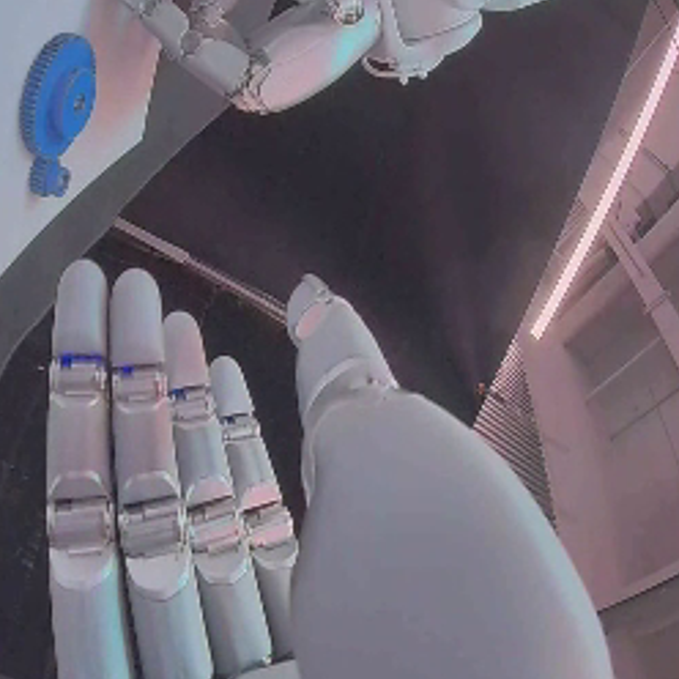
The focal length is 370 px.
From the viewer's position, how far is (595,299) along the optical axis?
2676 millimetres

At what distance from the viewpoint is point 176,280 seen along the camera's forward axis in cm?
98.0

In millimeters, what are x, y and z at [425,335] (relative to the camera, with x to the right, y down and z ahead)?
(269, -14, 1145)

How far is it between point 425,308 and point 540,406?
1290 mm

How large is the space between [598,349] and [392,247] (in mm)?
2536

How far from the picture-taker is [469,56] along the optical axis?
0.876m

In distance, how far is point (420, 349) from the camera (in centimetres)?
116.1

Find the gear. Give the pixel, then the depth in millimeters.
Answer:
(58, 86), 158 millimeters

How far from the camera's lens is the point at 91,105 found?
0.629 ft

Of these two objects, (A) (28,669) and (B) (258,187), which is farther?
(B) (258,187)

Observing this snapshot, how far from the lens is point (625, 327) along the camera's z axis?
2402mm

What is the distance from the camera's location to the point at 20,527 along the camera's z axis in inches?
19.55

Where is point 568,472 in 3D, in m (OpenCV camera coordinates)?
(1.305, 0.551, 1.792)

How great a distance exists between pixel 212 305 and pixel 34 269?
807 mm

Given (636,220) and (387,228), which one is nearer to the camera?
(387,228)

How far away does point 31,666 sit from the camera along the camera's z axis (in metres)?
0.398

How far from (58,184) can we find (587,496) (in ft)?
7.964

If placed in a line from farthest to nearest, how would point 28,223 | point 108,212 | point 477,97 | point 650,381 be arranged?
point 650,381 → point 477,97 → point 108,212 → point 28,223
